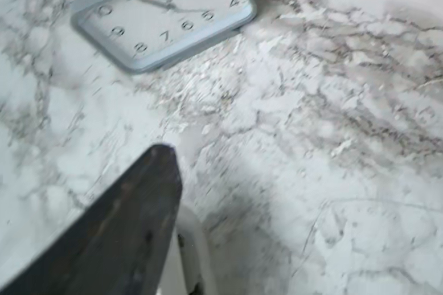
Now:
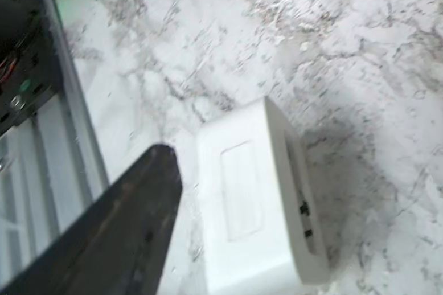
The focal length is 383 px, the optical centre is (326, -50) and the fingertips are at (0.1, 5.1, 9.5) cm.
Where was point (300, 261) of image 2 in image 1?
out of view
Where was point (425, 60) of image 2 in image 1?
[312, 120]
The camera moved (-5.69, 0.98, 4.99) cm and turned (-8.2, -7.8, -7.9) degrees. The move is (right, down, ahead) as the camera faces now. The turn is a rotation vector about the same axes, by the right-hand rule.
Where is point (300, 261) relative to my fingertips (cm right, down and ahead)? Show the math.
Match in image 1: out of view, so can't triangulate
Depth by eye: about 18.5 cm
Right of the camera: about -1.2 cm
Down from the camera: about 14.1 cm
From the fingertips = (right, down, depth) - fingertips = (-1.2, 14.1, 18.5) - (0.1, 5.1, 9.5) = (-1.3, 9.0, 9.0) cm
If I closed now, would that point be between the fingertips? no
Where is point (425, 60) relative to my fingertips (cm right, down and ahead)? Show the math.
Match in image 1: (312, 120)
Lens distortion: small
Without the rotation = (312, 120) rotated by (8.2, 7.8, 7.9) degrees = (345, 58)
Parallax in x = 345 - 425 = -80 px
Pixels from centre = 345 - 326 = 19 px
Depth = (focal length * move right - pixels from centre * move ahead) / parallax = (383 * (-5.69) - 19 * 4.99) / (-80) = (-2179.27 - 94.81) / (-80) = -2274.08 / (-80) = 28.4 cm
Right of the camera: about 7.3 cm
Down from the camera: about 7.6 cm
From the fingertips = (right, down, depth) - fingertips = (7.3, 7.6, 28.4) - (0.1, 5.1, 9.5) = (7.2, 2.5, 18.9) cm
If I closed now, would that point be between the fingertips? no
